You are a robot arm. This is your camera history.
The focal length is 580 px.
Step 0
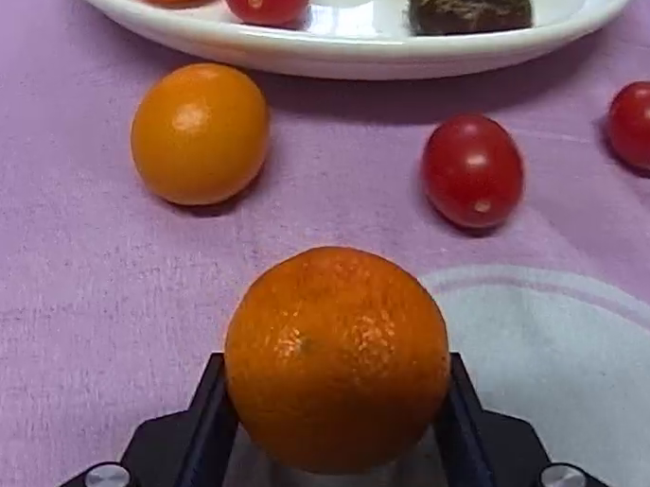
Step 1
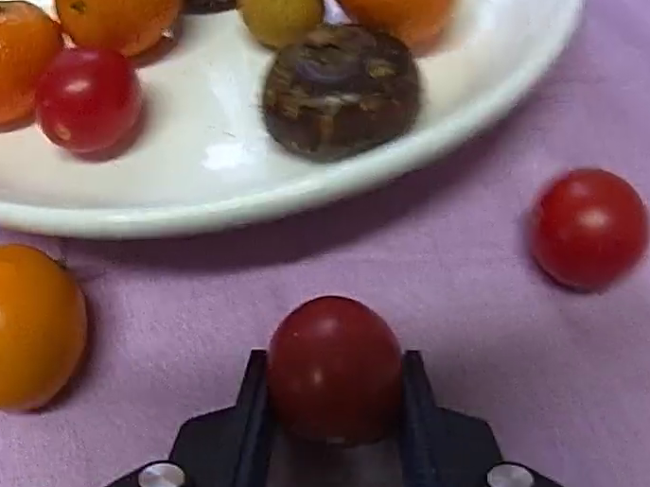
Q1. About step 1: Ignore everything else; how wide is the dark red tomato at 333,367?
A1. 2.6 cm

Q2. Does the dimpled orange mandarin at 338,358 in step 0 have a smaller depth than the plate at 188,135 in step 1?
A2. yes

